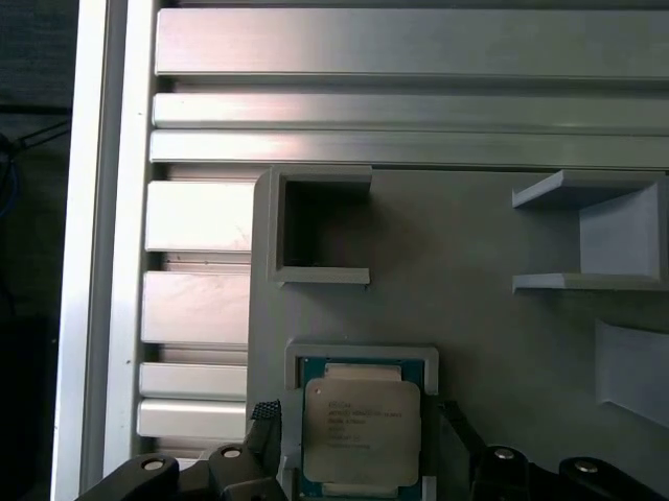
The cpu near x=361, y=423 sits 6.0 inches from the camera.
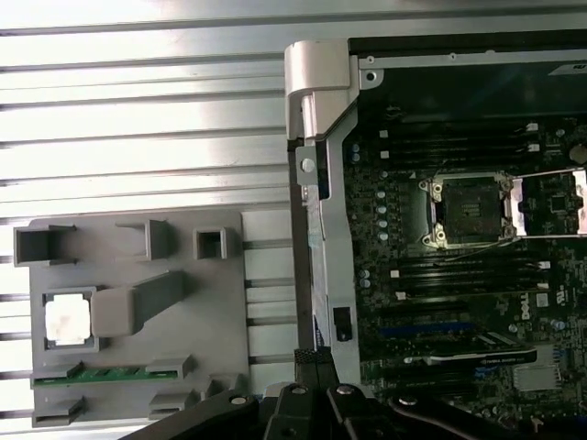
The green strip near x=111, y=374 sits 13.8 inches from the camera.
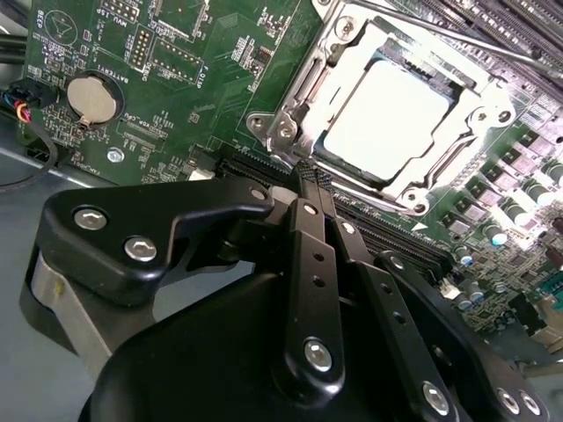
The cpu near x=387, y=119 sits 5.7 inches from the camera.
